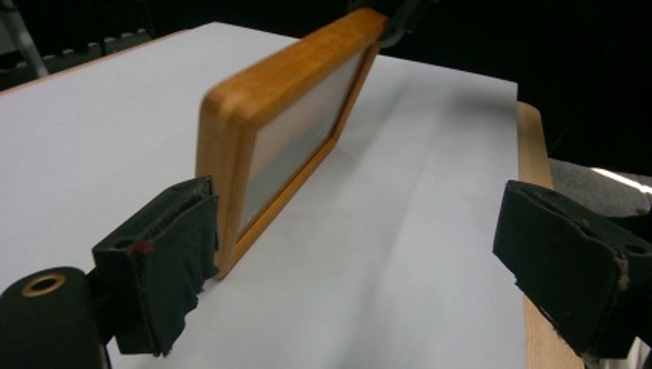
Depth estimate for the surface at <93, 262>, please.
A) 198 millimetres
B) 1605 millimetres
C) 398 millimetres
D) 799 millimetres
A
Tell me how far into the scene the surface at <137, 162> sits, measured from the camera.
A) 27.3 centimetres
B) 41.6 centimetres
A
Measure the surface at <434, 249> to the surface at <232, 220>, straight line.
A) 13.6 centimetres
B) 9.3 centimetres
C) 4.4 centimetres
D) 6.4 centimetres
A
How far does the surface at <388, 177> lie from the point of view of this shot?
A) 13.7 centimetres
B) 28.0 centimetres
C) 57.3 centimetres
B
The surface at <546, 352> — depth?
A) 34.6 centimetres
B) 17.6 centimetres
B
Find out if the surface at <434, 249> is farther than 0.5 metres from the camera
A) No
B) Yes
A
